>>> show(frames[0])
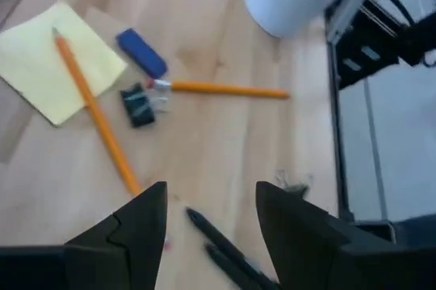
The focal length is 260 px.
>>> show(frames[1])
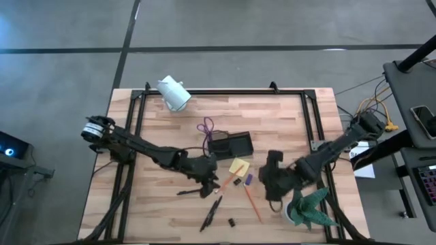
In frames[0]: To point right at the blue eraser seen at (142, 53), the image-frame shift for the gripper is up.
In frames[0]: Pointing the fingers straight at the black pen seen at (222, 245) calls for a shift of two centimetres right and nine centimetres down.
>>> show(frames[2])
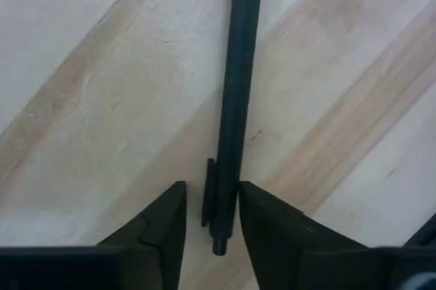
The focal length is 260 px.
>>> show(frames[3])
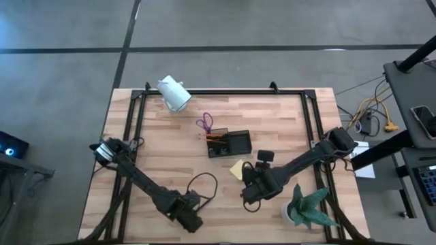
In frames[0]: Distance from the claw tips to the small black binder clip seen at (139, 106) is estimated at twelve centimetres.
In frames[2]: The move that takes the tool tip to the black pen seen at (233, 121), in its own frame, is one centimetre right, three centimetres up and zero centimetres back.
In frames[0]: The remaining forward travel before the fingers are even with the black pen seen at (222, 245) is seven centimetres.
